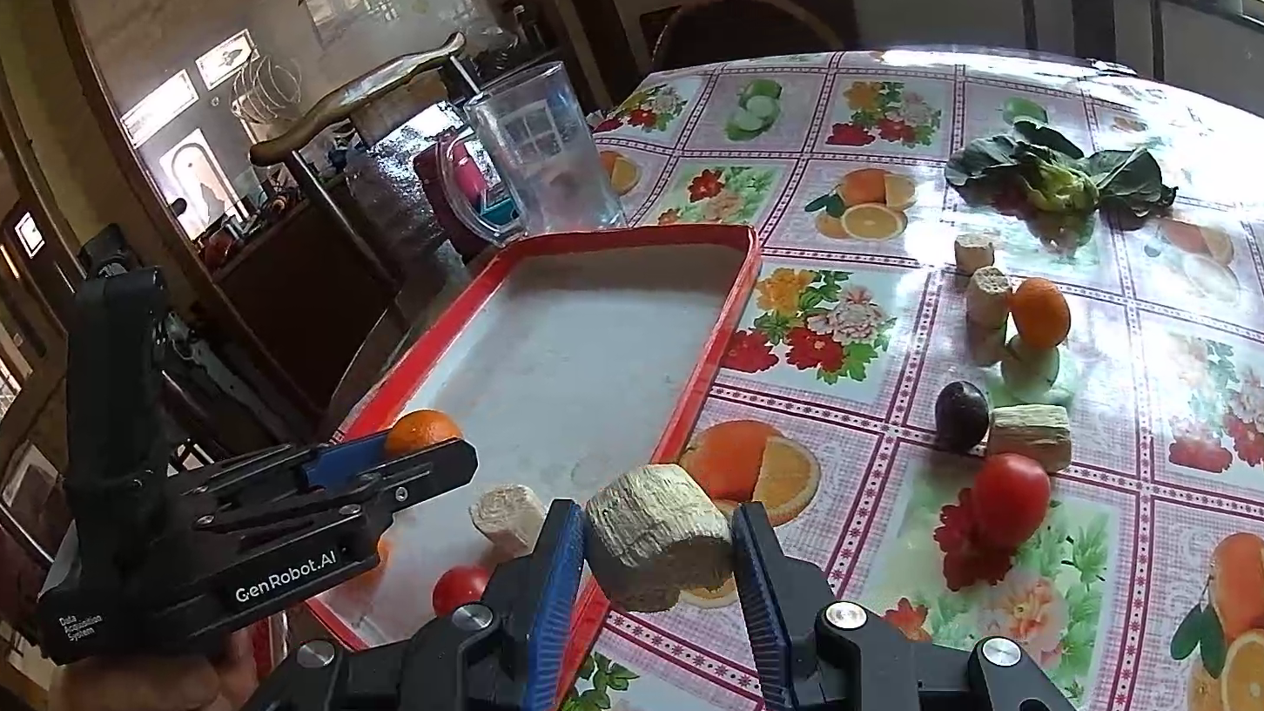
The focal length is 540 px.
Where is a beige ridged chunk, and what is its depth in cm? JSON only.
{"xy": [655, 538], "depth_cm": 11.0}
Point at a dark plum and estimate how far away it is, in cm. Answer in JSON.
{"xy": [962, 410], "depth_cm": 19.1}
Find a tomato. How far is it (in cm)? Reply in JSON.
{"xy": [1011, 492], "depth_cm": 15.4}
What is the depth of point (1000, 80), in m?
0.348
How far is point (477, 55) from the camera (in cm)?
125.2
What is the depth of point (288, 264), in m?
0.992
